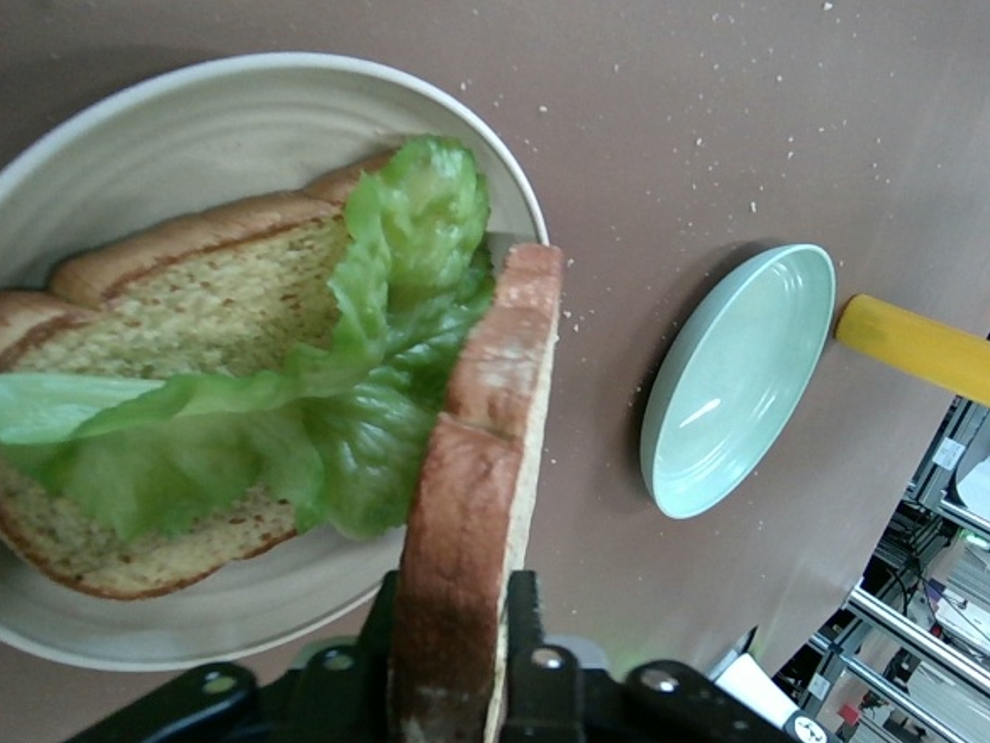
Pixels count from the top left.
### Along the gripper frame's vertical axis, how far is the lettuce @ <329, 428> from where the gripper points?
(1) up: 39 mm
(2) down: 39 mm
1

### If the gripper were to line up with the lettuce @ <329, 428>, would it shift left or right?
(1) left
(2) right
1

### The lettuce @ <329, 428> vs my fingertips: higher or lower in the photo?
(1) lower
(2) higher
2

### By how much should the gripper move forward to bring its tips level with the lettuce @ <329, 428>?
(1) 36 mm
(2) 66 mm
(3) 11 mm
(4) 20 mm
1

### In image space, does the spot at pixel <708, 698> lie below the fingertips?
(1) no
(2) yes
2

